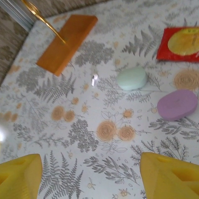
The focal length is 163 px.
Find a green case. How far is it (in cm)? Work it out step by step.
Location: (132, 79)
Opposite edges: (116, 82), (146, 76)
Size in pixels = sqrt((146 - 116)^2 + (82 - 76)^2) = 31 px
Physical size ≈ 5.9 cm
Distance = focal length * physical size / size in pixels = 163 * 5.9 / 31 = 31.0 cm
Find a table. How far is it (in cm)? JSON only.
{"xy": [79, 157], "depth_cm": 32.7}
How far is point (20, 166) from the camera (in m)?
0.075
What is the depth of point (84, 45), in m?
0.472
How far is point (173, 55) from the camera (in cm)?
29.9
